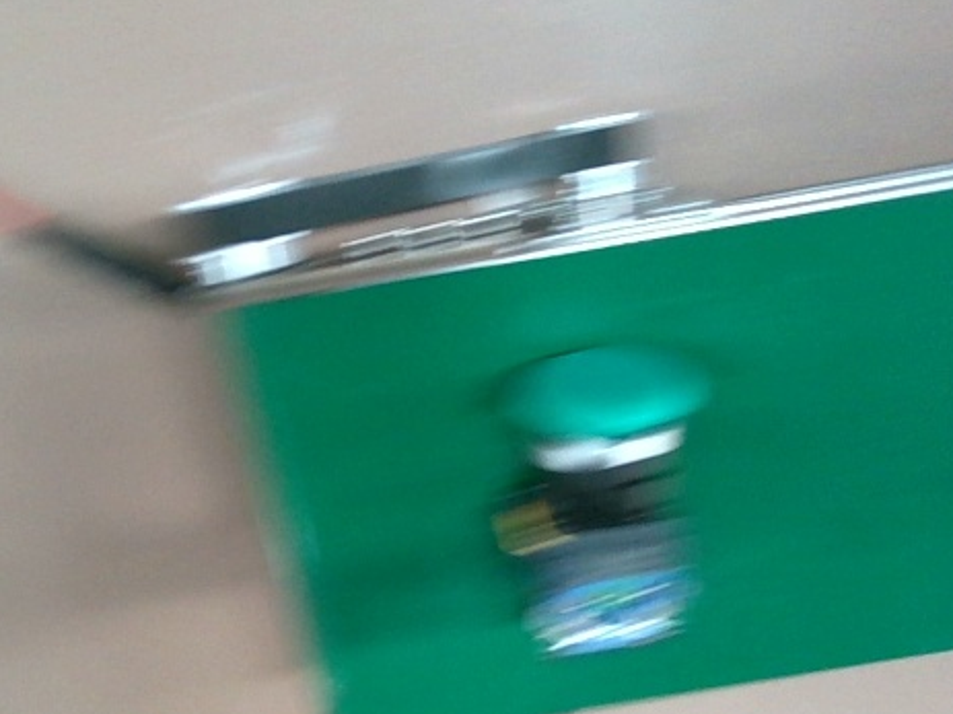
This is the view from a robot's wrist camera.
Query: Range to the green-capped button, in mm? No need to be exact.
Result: 210
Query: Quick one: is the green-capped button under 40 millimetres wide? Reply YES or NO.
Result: YES
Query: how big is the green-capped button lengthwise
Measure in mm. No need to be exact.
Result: 55
